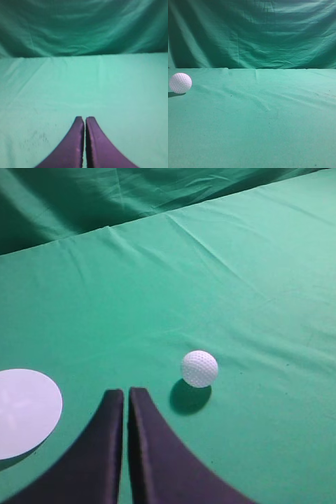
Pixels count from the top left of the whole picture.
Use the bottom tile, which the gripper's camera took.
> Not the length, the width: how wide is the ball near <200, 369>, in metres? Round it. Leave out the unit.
0.04
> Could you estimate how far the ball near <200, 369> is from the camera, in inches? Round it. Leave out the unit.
14
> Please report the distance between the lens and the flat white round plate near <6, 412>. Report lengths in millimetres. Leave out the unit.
387
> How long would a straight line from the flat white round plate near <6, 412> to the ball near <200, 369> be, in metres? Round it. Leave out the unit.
0.22
